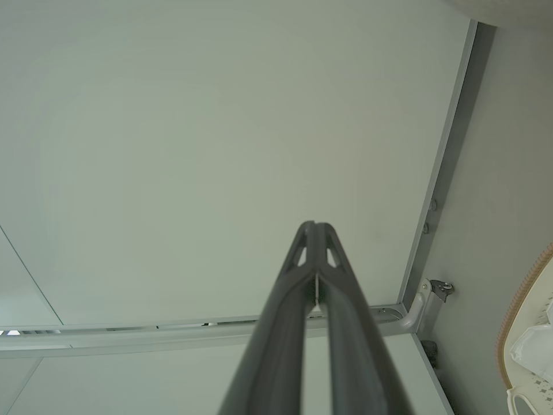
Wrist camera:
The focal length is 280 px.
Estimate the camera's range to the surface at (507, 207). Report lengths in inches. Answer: 22.1 inches.
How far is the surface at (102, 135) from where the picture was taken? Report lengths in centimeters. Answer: 67.9 centimeters.
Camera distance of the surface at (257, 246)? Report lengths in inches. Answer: 33.4 inches.
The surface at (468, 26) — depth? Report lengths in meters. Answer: 0.551 meters.
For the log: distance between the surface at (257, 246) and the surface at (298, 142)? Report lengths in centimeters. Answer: 33.4 centimeters.
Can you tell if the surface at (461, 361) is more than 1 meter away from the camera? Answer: No.
